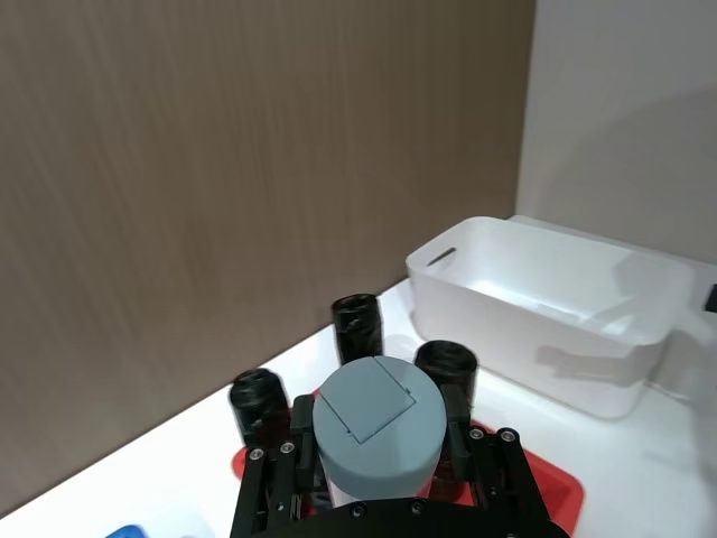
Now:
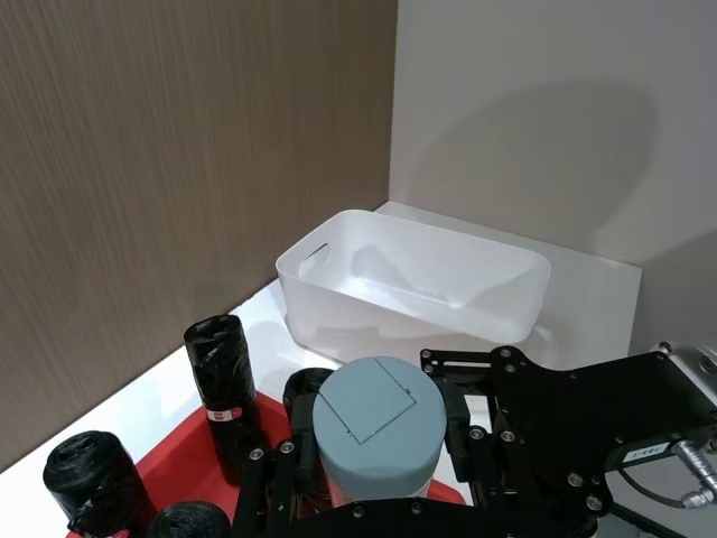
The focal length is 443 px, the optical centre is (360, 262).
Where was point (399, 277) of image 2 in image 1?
[524, 284]
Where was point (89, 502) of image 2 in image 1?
[259, 421]
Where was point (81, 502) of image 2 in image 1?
[253, 420]
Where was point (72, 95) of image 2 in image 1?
[256, 113]
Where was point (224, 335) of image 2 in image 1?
[364, 309]
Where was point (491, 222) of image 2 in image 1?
[628, 237]
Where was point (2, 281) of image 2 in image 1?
[198, 257]
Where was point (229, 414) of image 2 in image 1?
hidden
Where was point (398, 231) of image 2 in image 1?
[525, 238]
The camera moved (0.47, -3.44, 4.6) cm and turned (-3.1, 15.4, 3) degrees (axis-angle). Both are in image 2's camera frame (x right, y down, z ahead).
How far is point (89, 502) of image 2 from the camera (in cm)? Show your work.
In image 1: (259, 421)
Lens distortion: small
Without the rotation = (259, 421) rotated by (3.1, -15.4, -3) degrees = (135, 418)
Parallax in y = 418 - 502 = -84 px
Pixels from centre = 418 - 262 = 156 px
Depth = (focal length · move down - pixels from centre · move ahead) / parallax = (443 · (-3.44) - 156 · 4.6) / (-84) = (-1523.92 - 717.6) / (-84) = -2241.52 / (-84) = 26.7 cm
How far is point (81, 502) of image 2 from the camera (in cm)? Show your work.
In image 1: (253, 420)
Lens distortion: small
Without the rotation = (253, 420) rotated by (3.1, -15.4, -3) degrees = (127, 418)
Parallax in y = 418 - 502 = -84 px
Pixels from centre = 418 - 262 = 156 px
Depth = (focal length · move down - pixels from centre · move ahead) / parallax = (443 · (-3.44) - 156 · 4.6) / (-84) = (-1523.92 - 717.6) / (-84) = -2241.52 / (-84) = 26.7 cm
